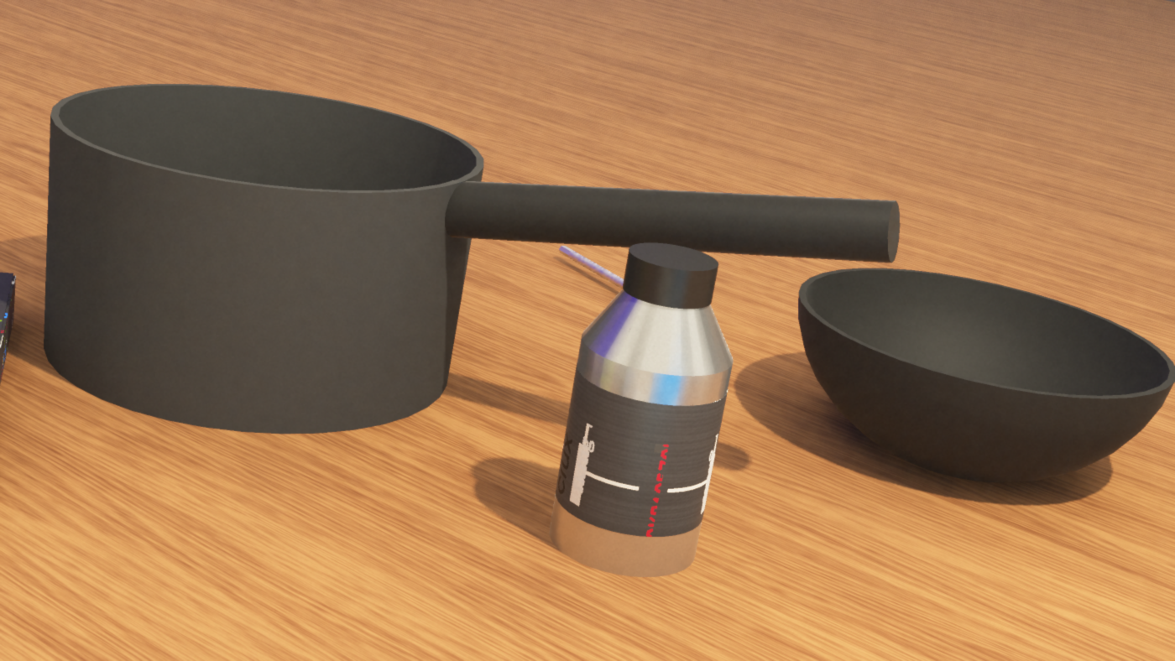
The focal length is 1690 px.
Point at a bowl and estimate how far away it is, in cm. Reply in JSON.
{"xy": [981, 349], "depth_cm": 78.2}
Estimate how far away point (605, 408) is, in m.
0.55
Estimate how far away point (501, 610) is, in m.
0.53
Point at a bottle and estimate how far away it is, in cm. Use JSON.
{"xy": [644, 418], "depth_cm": 54.5}
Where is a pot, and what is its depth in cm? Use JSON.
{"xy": [323, 266], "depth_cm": 61.1}
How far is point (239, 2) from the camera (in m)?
1.57
